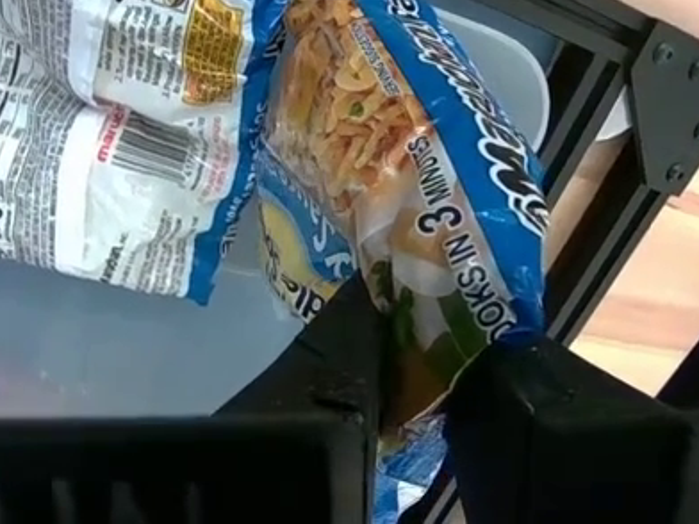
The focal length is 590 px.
Estimate depth: the crinkly blue-and-yellow noodle packet at (402, 186). Measure in centimeters. A rough figure will do. 10
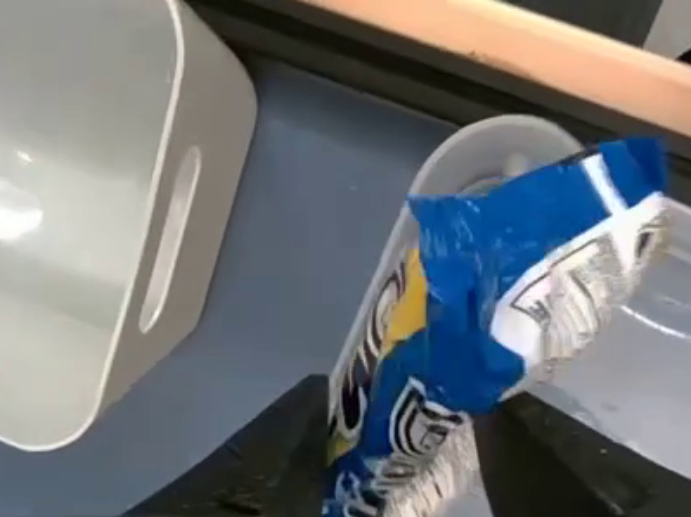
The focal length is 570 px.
Estimate depth: the blue-and-yellow noodle packet at (477, 331). Measure in centimeters. A rough figure will do. 8
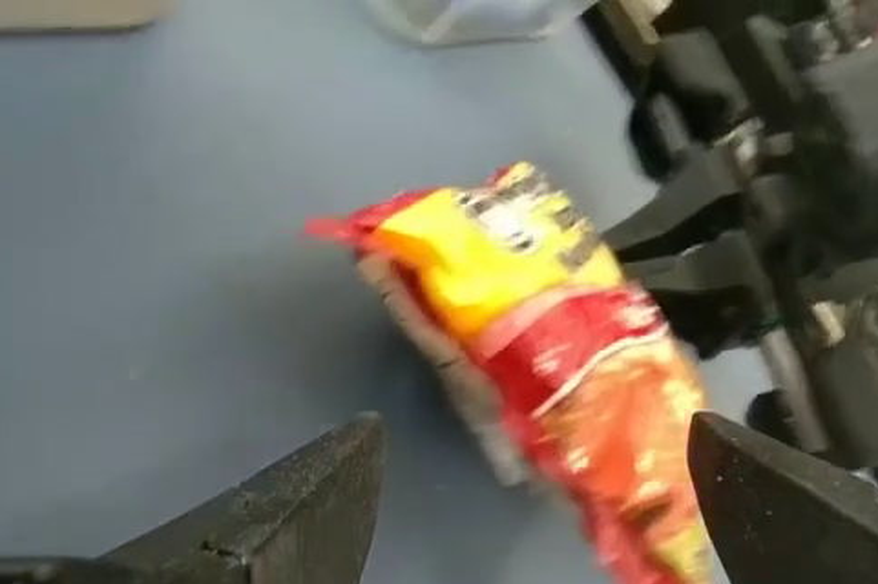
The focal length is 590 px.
Estimate depth: the red packet at (533, 356). Measure in centimeters. A rough figure will do. 13
